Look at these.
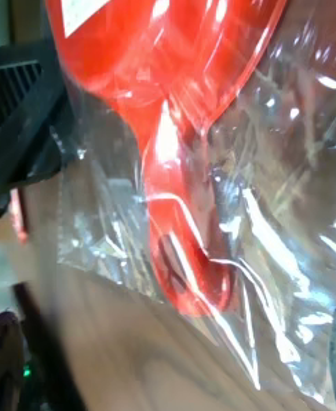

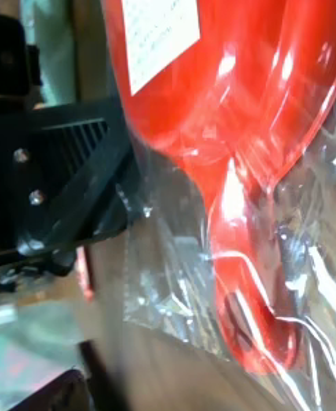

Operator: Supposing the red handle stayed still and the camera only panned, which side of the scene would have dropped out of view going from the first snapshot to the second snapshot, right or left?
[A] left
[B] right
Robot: B
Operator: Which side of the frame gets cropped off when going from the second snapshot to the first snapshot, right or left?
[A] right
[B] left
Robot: B
